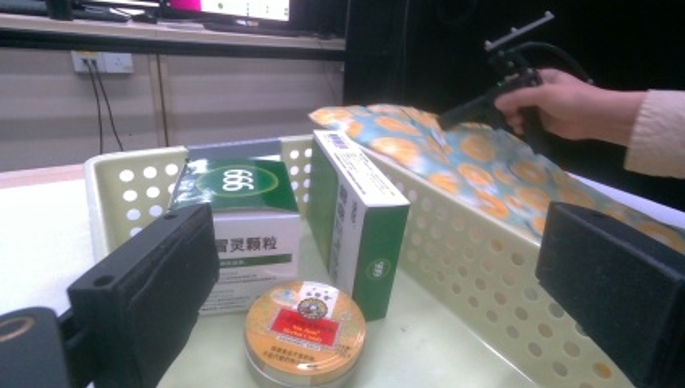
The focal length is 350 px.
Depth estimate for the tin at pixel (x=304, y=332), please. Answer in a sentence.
The tin at pixel (x=304, y=332) lies at roughly 19.9 cm from the camera.
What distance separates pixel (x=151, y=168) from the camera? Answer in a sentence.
The z-distance from the camera to pixel (x=151, y=168) is 25.8 cm.
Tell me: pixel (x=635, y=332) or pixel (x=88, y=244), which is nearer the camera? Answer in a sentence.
The nearer to the camera, of pixel (x=635, y=332) and pixel (x=88, y=244), is pixel (x=635, y=332).
